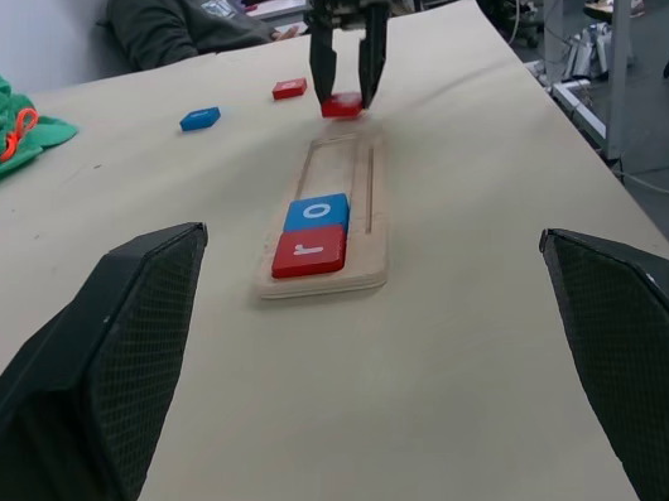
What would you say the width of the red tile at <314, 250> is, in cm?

About 3.1 centimeters.

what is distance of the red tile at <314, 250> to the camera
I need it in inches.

About 8.6 inches.

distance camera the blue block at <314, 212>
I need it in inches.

About 9.7 inches.

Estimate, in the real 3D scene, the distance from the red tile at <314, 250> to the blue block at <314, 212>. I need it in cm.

About 3.3 centimeters.

